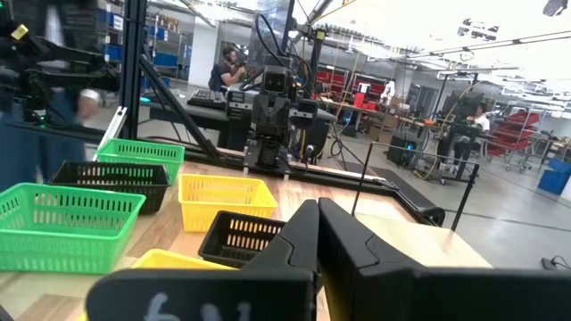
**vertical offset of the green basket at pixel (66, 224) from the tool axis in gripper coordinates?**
Down 166 millimeters

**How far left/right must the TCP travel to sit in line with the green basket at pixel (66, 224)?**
Left 321 millimeters

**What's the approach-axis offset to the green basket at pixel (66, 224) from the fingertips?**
Approximately 245 millimeters

